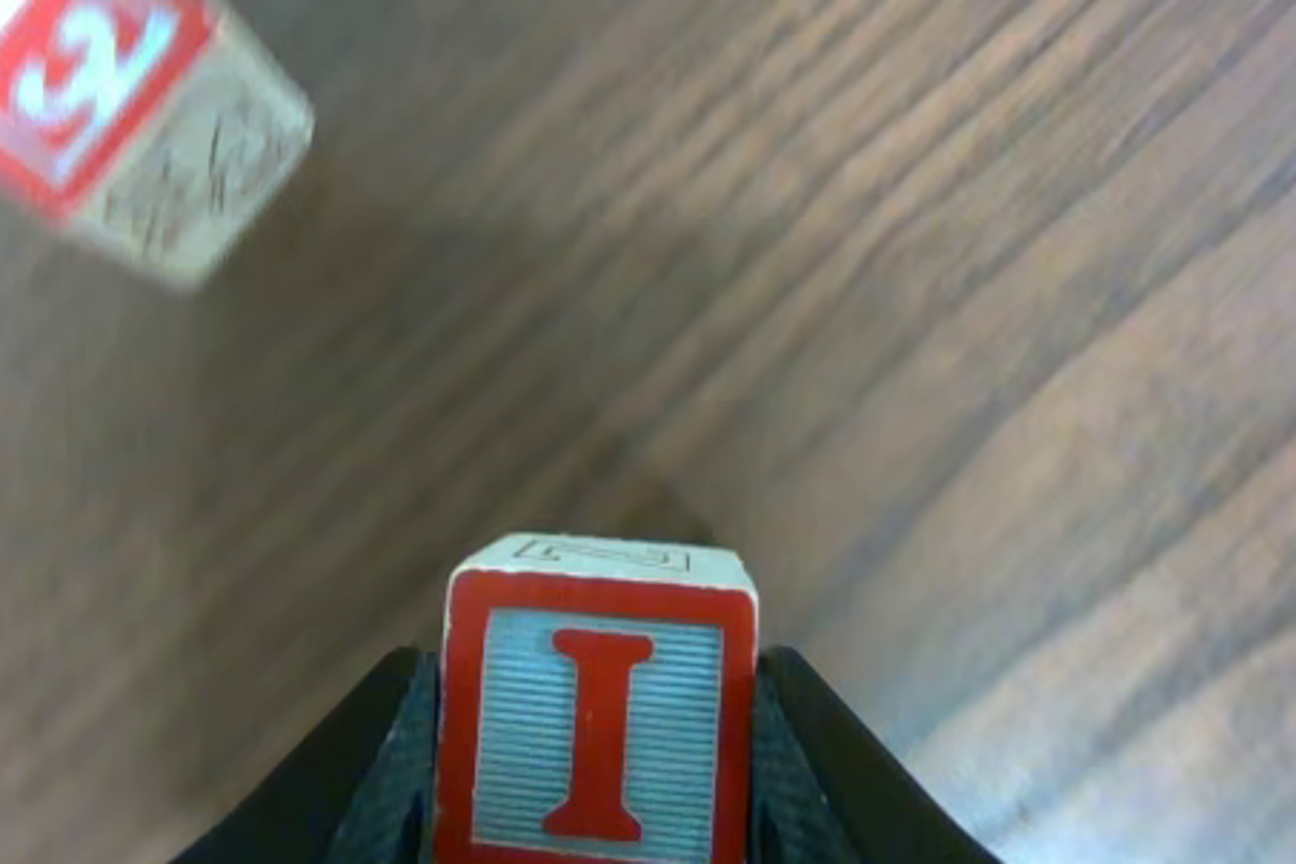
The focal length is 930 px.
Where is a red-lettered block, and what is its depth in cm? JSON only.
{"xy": [605, 627], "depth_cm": 8.3}
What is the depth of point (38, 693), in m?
0.122
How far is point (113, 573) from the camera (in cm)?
12.4
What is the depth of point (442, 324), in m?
0.126
